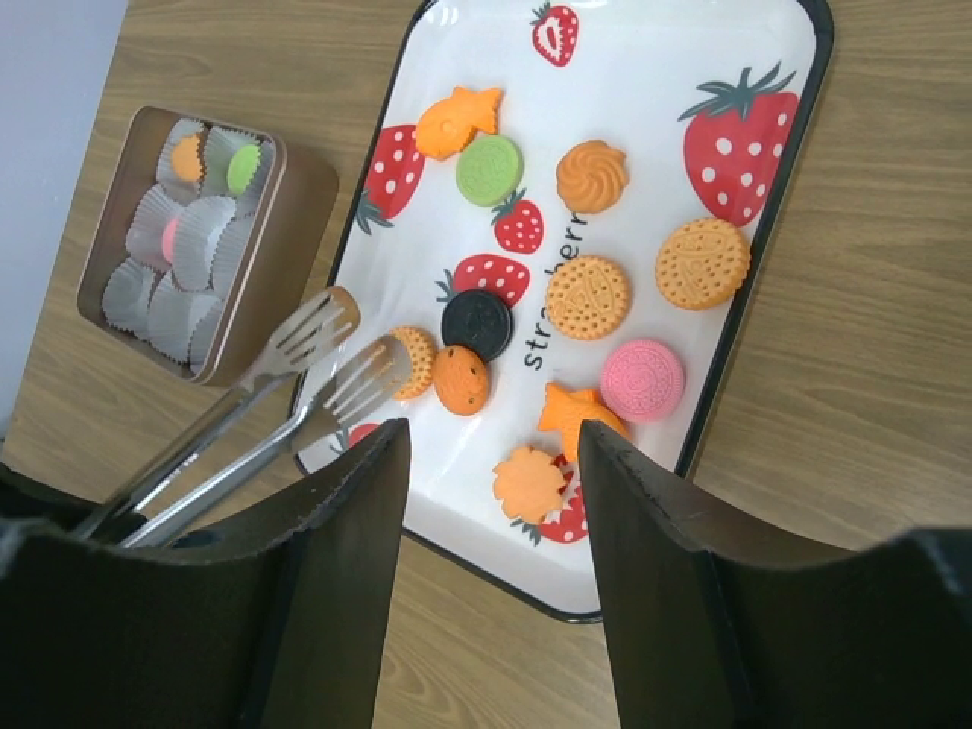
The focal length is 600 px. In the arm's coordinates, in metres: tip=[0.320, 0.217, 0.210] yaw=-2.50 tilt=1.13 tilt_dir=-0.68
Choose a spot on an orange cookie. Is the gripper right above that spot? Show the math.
Orange cookie: pixel (703, 261)
Going straight down, the gripper lands at: (655, 455)
Error right in the image ≈ 0.034 m
Error up in the image ≈ 0.094 m
Image right, in the arm's axes = (cos(yaw), sin(yaw)) = (cos(-2.50), sin(-2.50)) = (-0.801, -0.598)
Image up, in the arm's axes = (-sin(yaw), cos(yaw)) = (0.598, -0.801)
Move = error right × image right + error up × image up = 0.034 × (-0.801, -0.598) + 0.094 × (0.598, -0.801) = (0.029, -0.096) m
New position = tip + move = (0.320, 0.217) + (0.029, -0.096) = (0.349, 0.121) m
Length of the move = √(0.029² + (-0.096)²) = 0.100 m
Lined up (within 0.02 m)? 0.100 ≥ 0.02, so no
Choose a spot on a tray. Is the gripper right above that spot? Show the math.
Tray: pixel (635, 69)
Going straight down, the gripper lands at: (655, 455)
Error right in the image ≈ 0.004 m
Error up in the image ≈ 0.218 m
Image right, in the arm's axes = (cos(yaw), sin(yaw)) = (cos(-2.50), sin(-2.50)) = (-0.801, -0.598)
Image up, in the arm's axes = (-sin(yaw), cos(yaw)) = (0.598, -0.801)
Move = error right × image right + error up × image up = 0.004 × (-0.801, -0.598) + 0.218 × (0.598, -0.801) = (0.127, -0.177) m
New position = tip + move = (0.320, 0.217) + (0.127, -0.177) = (0.447, 0.040) m
Length of the move = √(0.127² + (-0.177)²) = 0.218 m
Lined up (within 0.02 m)? 0.218 ≥ 0.02, so no
